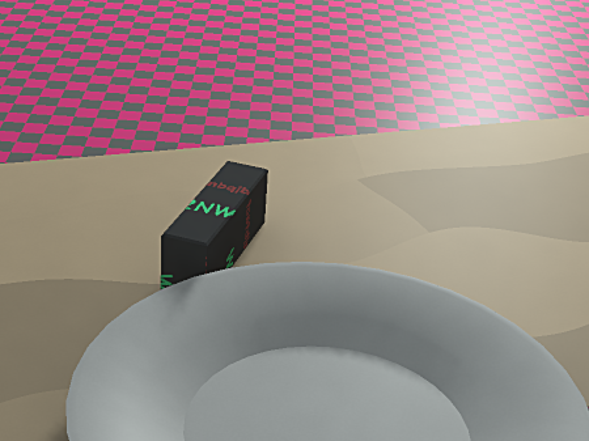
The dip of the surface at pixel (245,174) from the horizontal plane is 0 deg.
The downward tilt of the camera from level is 29 deg.
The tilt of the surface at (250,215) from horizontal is 90 deg.
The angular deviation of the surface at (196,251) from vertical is 0 deg.
